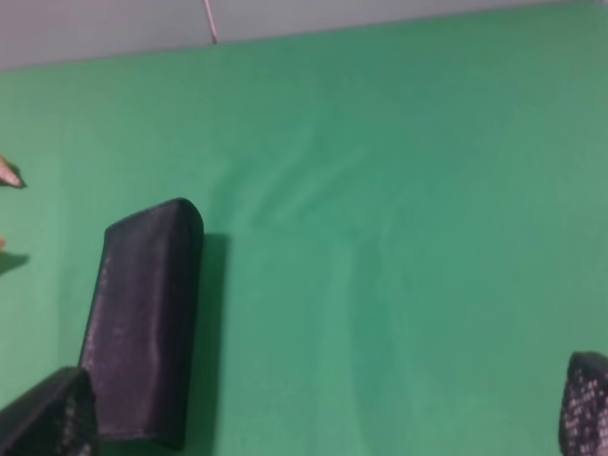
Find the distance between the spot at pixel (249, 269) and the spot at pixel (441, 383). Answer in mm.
roughly 159 millimetres
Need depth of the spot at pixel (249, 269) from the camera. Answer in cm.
roughly 44 centimetres
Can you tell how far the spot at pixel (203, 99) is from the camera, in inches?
roughly 23 inches
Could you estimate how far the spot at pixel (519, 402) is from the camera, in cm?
roughly 36 centimetres
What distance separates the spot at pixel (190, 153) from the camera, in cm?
roughly 54 centimetres
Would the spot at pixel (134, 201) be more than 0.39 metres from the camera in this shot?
yep
